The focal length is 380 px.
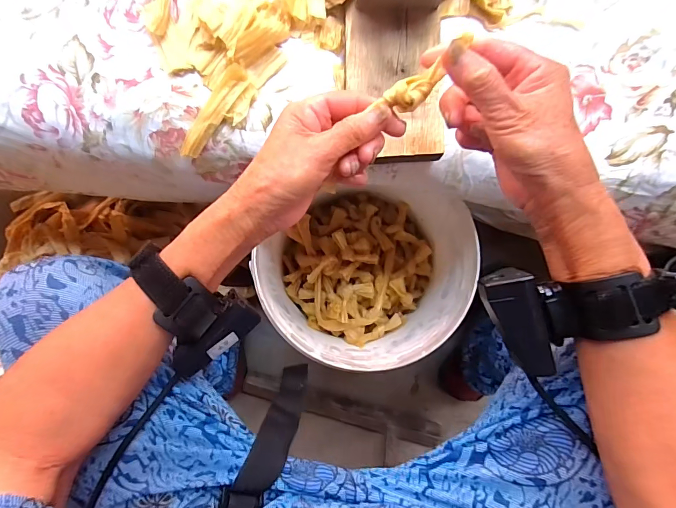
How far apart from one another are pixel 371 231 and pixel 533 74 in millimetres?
366

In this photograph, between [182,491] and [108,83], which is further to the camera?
[108,83]

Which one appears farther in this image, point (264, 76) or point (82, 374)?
point (264, 76)

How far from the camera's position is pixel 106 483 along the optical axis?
263 mm

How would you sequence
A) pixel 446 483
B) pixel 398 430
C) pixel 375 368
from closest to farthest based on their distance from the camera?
pixel 446 483, pixel 375 368, pixel 398 430

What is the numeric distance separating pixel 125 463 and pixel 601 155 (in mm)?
464

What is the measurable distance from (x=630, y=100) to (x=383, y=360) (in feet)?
1.131

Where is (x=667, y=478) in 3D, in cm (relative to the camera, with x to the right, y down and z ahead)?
(17.6, 12.1, 22.3)

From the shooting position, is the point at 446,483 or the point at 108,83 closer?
the point at 446,483

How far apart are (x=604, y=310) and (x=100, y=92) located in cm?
43.6

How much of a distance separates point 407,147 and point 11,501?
1.131 ft

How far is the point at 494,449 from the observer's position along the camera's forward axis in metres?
0.304

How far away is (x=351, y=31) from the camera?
1.139ft

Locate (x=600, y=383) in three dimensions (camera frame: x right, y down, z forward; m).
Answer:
(0.158, 0.078, 0.248)

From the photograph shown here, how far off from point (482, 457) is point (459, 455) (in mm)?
16

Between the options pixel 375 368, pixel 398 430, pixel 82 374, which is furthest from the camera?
pixel 398 430

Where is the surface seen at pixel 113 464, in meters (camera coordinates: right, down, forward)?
(-0.162, 0.150, 0.264)

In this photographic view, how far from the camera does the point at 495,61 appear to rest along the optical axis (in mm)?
254

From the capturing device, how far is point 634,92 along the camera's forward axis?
358 mm

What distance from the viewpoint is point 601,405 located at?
0.821 ft

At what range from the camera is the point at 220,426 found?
12.07 inches

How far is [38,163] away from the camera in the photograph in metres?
0.401

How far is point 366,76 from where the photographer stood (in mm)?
343
